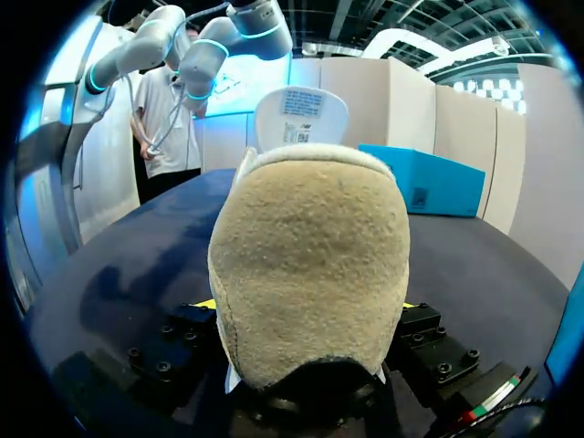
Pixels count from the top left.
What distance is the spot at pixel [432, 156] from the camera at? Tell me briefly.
Somewhere near 33.2 cm.
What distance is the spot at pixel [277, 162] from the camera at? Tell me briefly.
Somewhere near 5.4 cm.
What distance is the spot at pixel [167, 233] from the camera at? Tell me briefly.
Somewhere near 25.1 cm.
